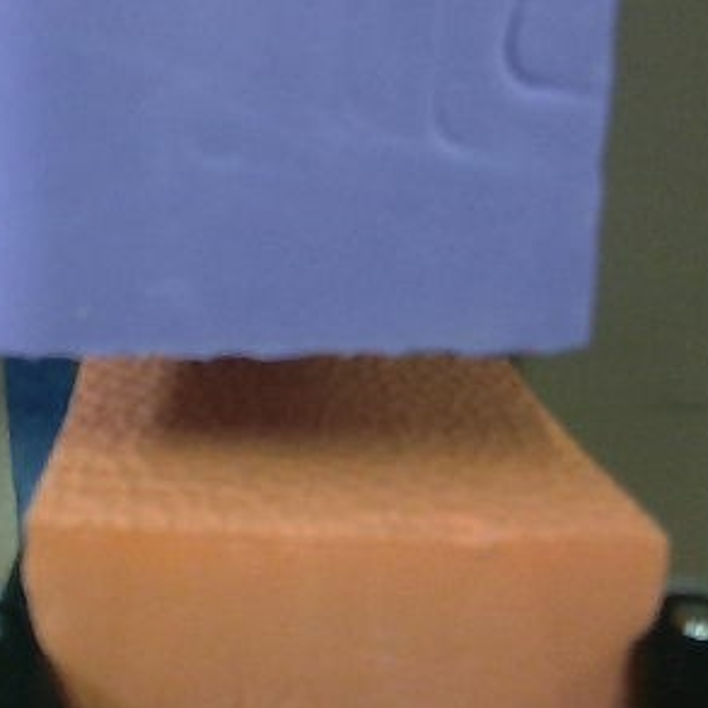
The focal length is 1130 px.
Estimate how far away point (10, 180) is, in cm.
9.8
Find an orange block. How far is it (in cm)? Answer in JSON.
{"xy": [337, 610], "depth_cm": 10.2}
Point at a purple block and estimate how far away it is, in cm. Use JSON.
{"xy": [264, 8], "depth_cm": 9.6}
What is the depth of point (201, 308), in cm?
10.0
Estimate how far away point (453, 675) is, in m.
0.103
